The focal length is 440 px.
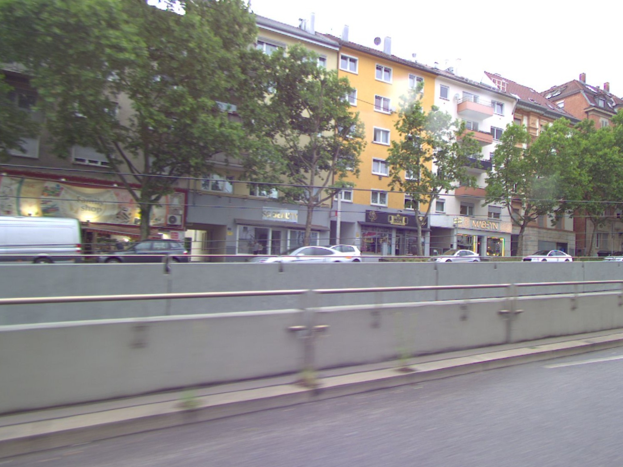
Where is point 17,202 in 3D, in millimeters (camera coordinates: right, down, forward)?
(-18137, -1782, 28409)

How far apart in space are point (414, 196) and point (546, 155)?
13.6 metres

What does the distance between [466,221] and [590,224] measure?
68.6 ft

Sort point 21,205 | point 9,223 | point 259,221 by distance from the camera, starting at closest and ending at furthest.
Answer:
point 9,223
point 21,205
point 259,221

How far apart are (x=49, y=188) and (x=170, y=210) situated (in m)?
7.37

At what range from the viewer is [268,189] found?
29794 mm

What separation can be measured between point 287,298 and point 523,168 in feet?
113

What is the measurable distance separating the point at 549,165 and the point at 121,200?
3412 centimetres

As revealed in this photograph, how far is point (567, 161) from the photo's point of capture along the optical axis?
37.0m

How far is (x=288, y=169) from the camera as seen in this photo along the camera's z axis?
33698mm

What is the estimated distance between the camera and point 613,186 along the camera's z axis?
40.6m

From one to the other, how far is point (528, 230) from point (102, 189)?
4213 cm

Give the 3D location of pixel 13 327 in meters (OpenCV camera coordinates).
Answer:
(-7.12, 2.16, 10.91)

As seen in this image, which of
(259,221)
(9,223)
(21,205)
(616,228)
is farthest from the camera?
(616,228)

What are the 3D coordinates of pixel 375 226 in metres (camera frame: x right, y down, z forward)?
(5.84, -0.63, 39.71)

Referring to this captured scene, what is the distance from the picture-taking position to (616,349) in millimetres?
6567

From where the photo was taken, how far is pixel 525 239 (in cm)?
4765

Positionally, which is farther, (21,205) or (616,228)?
(616,228)

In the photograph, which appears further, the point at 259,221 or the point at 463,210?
the point at 463,210

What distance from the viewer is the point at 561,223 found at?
51.1 m

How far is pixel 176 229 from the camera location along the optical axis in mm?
32472

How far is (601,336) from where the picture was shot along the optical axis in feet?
22.6

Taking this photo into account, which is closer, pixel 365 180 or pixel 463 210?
pixel 365 180
